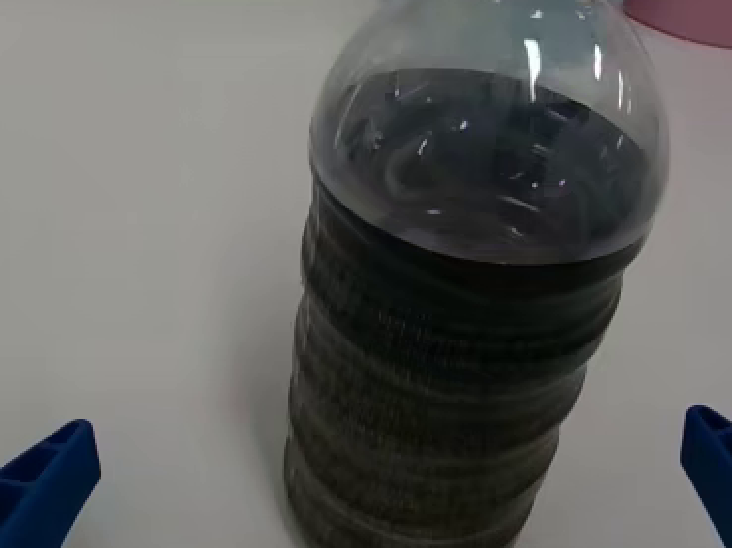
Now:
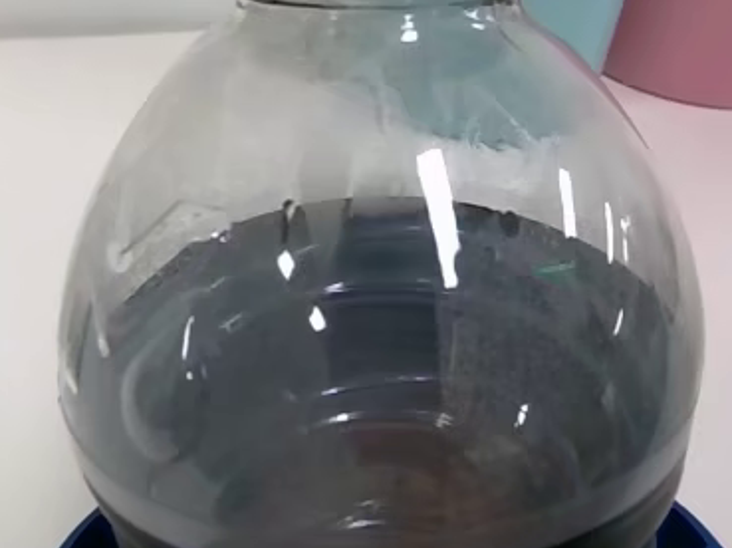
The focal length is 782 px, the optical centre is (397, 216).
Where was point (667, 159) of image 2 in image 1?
[677, 89]
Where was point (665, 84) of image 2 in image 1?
[683, 25]
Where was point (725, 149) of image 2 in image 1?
out of view
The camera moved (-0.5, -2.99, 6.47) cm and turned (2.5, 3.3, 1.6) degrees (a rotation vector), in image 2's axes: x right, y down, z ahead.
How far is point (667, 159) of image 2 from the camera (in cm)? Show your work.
Match in image 1: (677, 89)
Lens distortion: small
Without the rotation = (677, 89) rotated by (-2.5, -3.3, -1.6) degrees = (623, 119)
Parallax in x = 623 − 667 = -44 px
Pixels from centre = 623 − 397 = 226 px
Depth = (focal length × move right − pixels from centre × move ahead) / parallax = (782 × (-0.5) − 226 × 6.47) / (-44) = (-391 − 1462.22) / (-44) = -1853.22 / (-44) = 42.1 cm
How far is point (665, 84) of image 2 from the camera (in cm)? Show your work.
Match in image 1: (683, 25)
Lens distortion: small
Without the rotation = (683, 25) rotated by (-2.5, -3.3, -1.6) degrees = (626, 57)
Parallax in x = 626 − 665 = -39 px
Pixels from centre = 626 − 397 = 229 px
Depth = (focal length × move right − pixels from centre × move ahead) / parallax = (782 × (-0.5) − 229 × 6.47) / (-39) = (-391 − 1481.63) / (-39) = -1872.63 / (-39) = 48.0 cm
